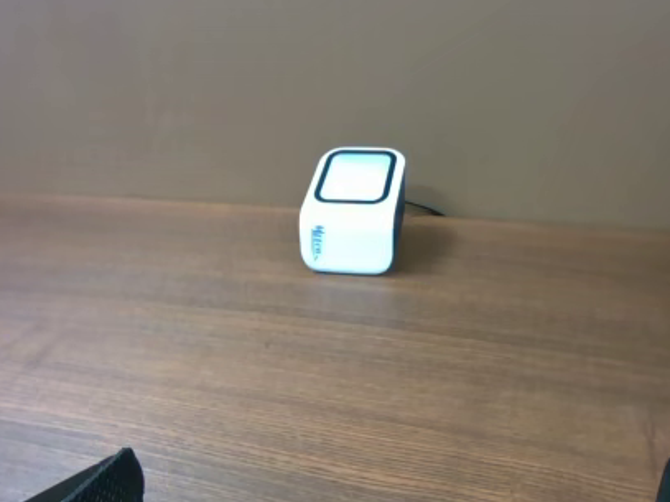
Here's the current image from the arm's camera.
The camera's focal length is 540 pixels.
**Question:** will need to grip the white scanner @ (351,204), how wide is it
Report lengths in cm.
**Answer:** Something like 9.4 centimetres.

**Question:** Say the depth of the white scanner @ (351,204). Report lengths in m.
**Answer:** Roughly 0.491 metres.

